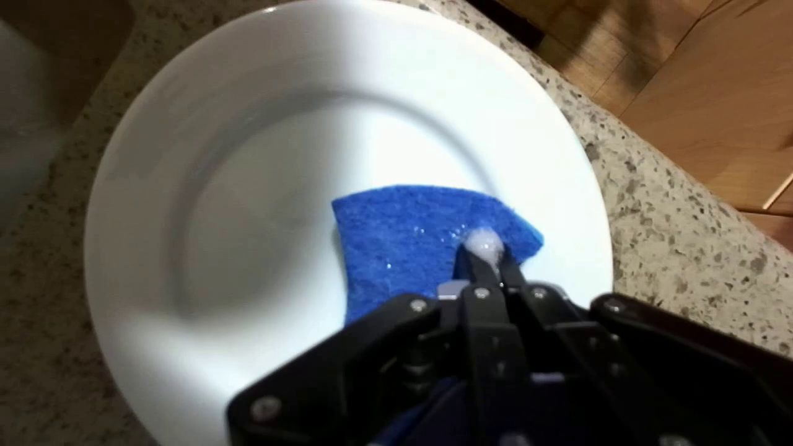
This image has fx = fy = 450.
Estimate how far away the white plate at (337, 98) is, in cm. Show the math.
Physical size ~ 20.6 cm
Edges: (87, 286), (556, 107)
Size in the image = sqrt((556 - 87)**2 + (286 - 107)**2) = 502 px
Depth = focal length * physical size / size in the image = 450 * 20.6 / 502 = 18.5 cm
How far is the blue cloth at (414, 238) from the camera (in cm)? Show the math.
Physical size ~ 6.8 cm
Edges: (344, 260), (511, 209)
Size in the image = sqrt((511 - 344)**2 + (260 - 209)**2) = 175 px
Depth = focal length * physical size / size in the image = 450 * 6.8 / 175 = 17.5 cm
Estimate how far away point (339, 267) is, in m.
0.20
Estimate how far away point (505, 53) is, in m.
0.18
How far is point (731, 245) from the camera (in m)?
0.20
